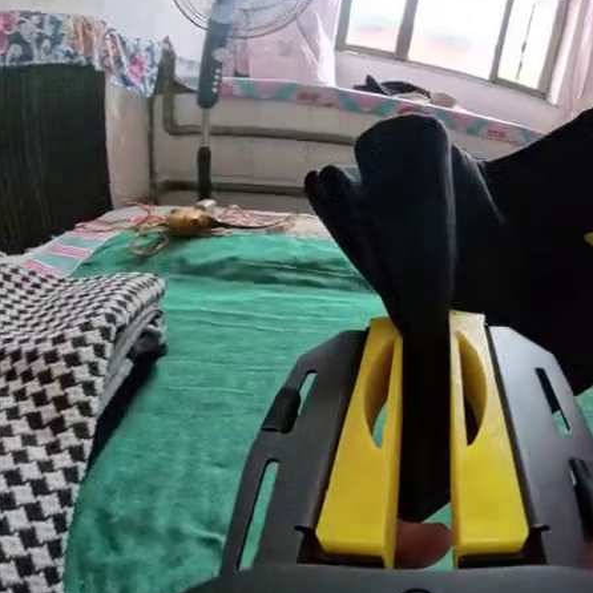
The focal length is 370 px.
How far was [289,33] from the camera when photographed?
204.5 centimetres

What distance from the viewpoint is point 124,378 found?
0.406 m

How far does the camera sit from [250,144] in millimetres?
1514

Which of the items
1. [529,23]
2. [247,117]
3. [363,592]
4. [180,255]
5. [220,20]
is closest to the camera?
[363,592]

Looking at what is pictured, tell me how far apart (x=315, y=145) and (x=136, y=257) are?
3.241ft

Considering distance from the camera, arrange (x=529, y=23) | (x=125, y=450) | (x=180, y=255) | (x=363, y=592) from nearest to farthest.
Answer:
1. (x=363, y=592)
2. (x=125, y=450)
3. (x=180, y=255)
4. (x=529, y=23)

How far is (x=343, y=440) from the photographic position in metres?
0.079

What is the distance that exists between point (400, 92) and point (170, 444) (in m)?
1.673

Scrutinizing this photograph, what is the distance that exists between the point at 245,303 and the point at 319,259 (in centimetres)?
18.6

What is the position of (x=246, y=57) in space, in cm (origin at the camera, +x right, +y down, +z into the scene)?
(-40.1, -144.0, 210.5)

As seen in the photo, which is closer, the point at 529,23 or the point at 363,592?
the point at 363,592

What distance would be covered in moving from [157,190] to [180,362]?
4.209ft

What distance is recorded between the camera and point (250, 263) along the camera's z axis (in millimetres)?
728

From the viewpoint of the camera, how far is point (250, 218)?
3.078 feet

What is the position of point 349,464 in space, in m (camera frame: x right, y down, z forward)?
(0.009, 0.035, 0.073)

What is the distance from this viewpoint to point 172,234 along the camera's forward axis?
81.2 centimetres

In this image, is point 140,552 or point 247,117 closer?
point 140,552

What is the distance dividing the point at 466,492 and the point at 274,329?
509mm

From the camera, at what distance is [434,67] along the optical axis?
3.005m

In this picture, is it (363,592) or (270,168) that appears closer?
(363,592)

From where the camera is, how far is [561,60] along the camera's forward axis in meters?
2.705

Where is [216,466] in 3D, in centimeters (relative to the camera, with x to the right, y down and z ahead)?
(-8.9, 16.3, 35.7)

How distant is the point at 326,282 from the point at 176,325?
0.278 metres
